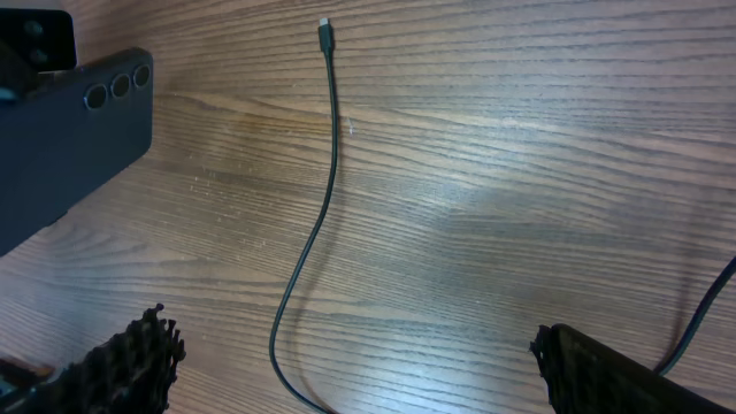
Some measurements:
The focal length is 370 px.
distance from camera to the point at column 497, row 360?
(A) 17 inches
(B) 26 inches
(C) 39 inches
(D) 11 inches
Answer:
D
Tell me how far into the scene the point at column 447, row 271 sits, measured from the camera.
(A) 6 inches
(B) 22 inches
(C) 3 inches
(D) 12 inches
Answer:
D
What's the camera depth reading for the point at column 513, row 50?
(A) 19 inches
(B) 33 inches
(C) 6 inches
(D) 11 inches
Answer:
D
